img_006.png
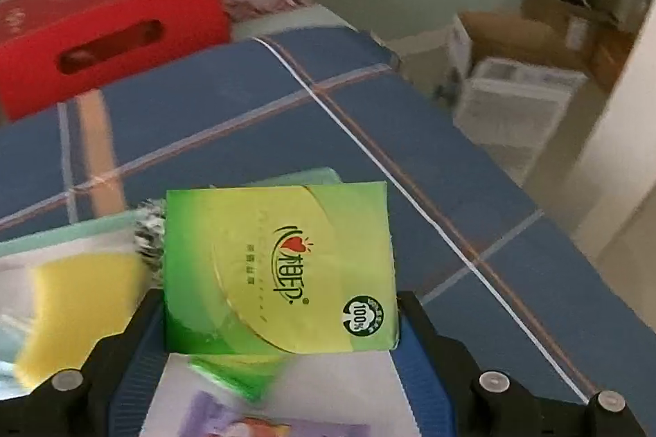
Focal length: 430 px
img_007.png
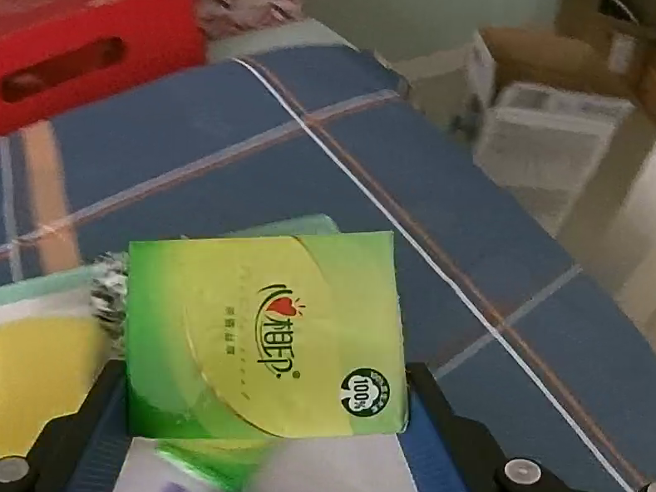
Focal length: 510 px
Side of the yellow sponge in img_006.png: left.
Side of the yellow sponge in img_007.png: left.
